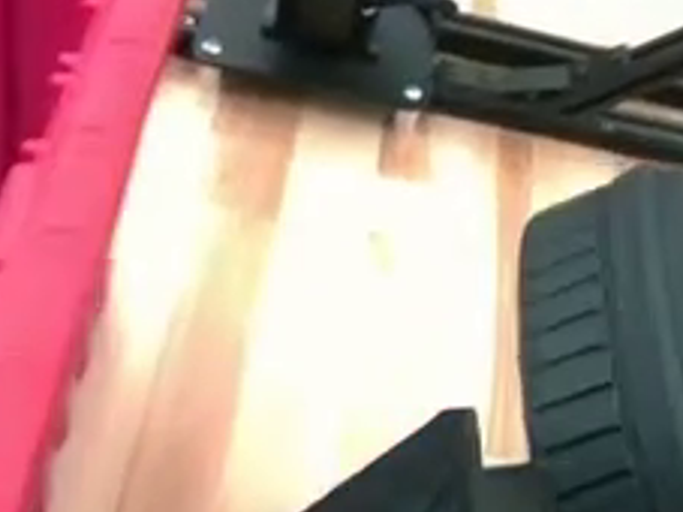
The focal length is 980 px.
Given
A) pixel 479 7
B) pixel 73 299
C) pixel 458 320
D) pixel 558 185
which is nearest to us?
pixel 73 299

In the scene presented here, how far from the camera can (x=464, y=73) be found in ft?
1.798

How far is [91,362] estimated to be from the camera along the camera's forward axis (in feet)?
1.421

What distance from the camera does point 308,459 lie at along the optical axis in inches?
16.40

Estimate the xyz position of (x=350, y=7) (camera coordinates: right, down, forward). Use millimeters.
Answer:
(7, -127, 512)

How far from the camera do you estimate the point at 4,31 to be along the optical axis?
385 millimetres

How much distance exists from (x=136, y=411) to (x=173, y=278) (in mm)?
69

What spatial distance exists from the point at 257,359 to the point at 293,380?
18 mm

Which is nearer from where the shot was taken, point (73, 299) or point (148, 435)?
point (73, 299)

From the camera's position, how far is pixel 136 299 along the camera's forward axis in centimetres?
45.5

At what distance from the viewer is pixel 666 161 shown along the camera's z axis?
560 mm

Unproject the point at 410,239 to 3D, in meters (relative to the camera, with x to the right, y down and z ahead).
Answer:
(0.036, -0.008, 0.498)

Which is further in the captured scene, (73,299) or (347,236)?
(347,236)

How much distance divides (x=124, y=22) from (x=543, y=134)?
1.115ft

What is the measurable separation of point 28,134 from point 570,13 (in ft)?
1.151

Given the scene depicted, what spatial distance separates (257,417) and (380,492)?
0.350 metres

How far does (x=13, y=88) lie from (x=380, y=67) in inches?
7.66

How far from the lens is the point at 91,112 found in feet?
0.801

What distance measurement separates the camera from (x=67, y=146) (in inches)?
9.32

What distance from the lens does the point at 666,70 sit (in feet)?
1.693

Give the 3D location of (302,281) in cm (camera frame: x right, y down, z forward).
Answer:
(-1.6, 1.2, 47.3)

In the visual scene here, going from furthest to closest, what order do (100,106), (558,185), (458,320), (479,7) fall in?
(479,7) > (558,185) > (458,320) > (100,106)
